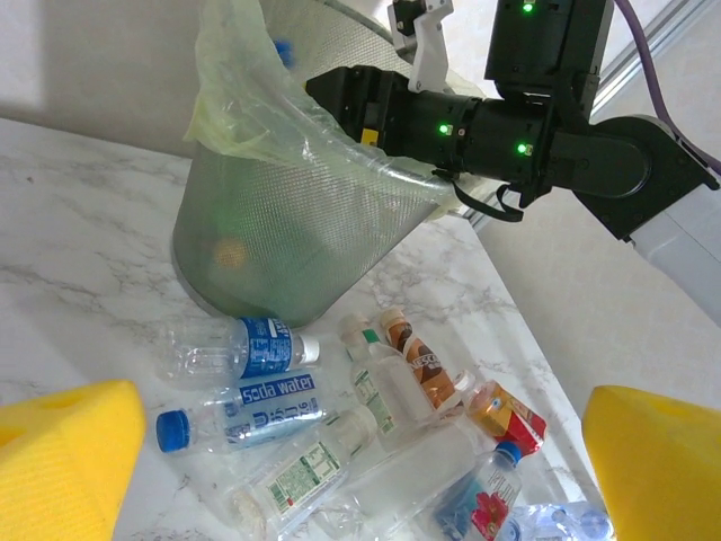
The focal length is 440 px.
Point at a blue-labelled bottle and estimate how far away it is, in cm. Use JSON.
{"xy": [259, 411], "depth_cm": 38.9}
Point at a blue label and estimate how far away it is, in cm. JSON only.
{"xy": [268, 335], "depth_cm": 43.4}
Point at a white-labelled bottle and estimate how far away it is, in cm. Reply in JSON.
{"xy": [306, 470], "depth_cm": 37.6}
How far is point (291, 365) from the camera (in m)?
0.450
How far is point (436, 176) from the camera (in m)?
0.336
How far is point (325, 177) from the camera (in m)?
0.322
